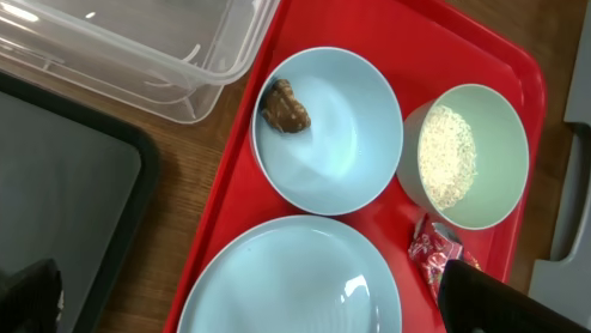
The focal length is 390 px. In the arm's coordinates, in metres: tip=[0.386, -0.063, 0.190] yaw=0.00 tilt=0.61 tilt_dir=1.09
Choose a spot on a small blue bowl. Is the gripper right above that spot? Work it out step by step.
Small blue bowl: at (329, 164)
Going straight down, the gripper lands at: (168, 207)
Gap right in the image: about 0.130 m
Gap up in the image: about 0.033 m
Image right, in the arm's axes = (cos(yaw), sin(yaw)) = (cos(0.00), sin(0.00)) = (1.000, 0.000)
Image up, in the arm's axes = (-sin(yaw), cos(yaw)) = (0.000, 1.000)
Move = gap right * image right + gap up * image up = 0.130 * (1.000, 0.000) + 0.033 * (0.000, 1.000) = (0.130, 0.033) m
Goal = tip + move = (0.386, -0.063) + (0.130, 0.033) = (0.516, -0.030) m
Length of the move = sqrt(0.130^2 + 0.033^2) = 0.134 m
Lined up (within 0.02 m)? 0.134 >= 0.02, so no
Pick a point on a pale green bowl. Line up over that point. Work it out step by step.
Pale green bowl: at (475, 101)
Going straight down, the gripper lands at: (168, 207)
Gap right in the image: about 0.259 m
Gap up in the image: about 0.090 m
Image right, in the arm's axes = (cos(yaw), sin(yaw)) = (cos(0.00), sin(0.00)) = (1.000, 0.000)
Image up, in the arm's axes = (-sin(yaw), cos(yaw)) = (0.000, 1.000)
Move = gap right * image right + gap up * image up = 0.259 * (1.000, 0.000) + 0.090 * (0.000, 1.000) = (0.259, 0.090) m
Goal = tip + move = (0.386, -0.063) + (0.259, 0.090) = (0.645, 0.027) m
Length of the move = sqrt(0.259^2 + 0.090^2) = 0.274 m
Already lined up (within 0.02 m)? 0.274 >= 0.02, so no
